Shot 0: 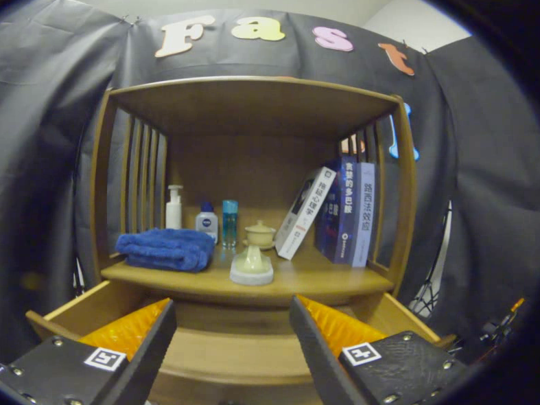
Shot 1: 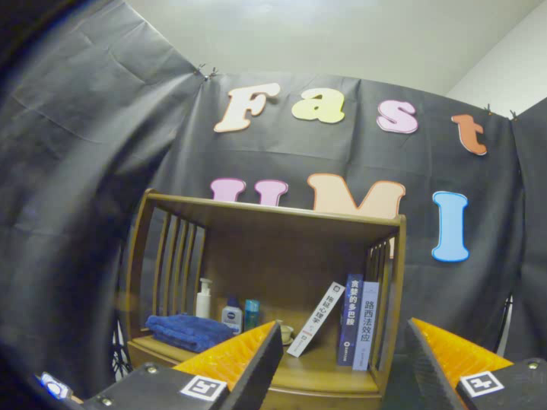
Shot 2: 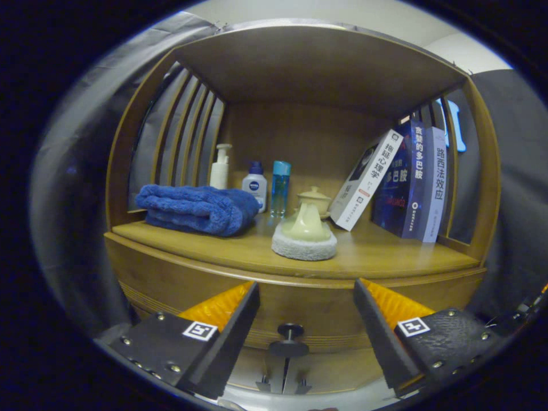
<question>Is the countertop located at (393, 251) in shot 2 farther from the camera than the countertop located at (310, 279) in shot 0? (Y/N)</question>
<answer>N</answer>
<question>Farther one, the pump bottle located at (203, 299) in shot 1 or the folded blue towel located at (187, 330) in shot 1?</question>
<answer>pump bottle</answer>
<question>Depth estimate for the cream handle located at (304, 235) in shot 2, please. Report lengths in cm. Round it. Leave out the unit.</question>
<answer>19</answer>
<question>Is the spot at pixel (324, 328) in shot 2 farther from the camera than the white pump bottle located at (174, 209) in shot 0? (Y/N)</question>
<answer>N</answer>
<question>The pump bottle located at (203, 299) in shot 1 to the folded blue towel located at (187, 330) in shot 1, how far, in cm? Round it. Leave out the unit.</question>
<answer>21</answer>
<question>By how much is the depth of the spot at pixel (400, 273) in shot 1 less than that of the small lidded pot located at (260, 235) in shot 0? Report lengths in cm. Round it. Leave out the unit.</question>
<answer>19</answer>
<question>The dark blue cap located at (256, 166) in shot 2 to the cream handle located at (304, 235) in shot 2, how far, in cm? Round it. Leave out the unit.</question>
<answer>31</answer>
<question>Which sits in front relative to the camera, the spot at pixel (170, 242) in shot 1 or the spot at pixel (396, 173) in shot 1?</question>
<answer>spot at pixel (170, 242) in shot 1</answer>
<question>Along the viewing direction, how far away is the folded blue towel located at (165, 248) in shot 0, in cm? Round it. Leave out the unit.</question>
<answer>36</answer>
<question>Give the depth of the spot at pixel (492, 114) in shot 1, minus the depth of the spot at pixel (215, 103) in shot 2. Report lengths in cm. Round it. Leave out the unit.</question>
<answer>43</answer>
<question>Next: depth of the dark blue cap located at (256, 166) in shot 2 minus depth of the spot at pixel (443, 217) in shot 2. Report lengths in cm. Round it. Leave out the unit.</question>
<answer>22</answer>
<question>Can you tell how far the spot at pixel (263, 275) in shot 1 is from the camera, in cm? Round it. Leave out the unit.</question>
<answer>76</answer>
